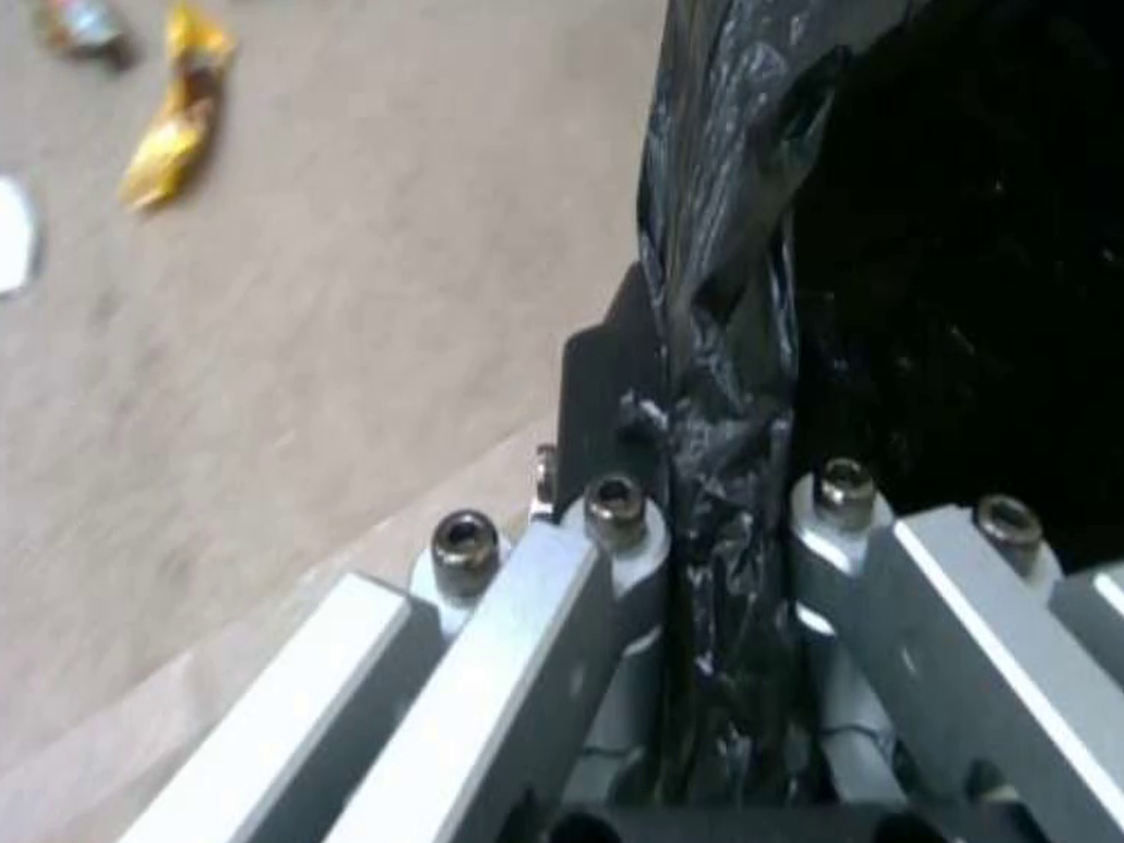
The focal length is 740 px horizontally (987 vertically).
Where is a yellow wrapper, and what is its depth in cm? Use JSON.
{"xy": [200, 45], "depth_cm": 73.1}
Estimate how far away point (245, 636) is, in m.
0.462
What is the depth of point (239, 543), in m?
0.494
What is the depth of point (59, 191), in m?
0.694
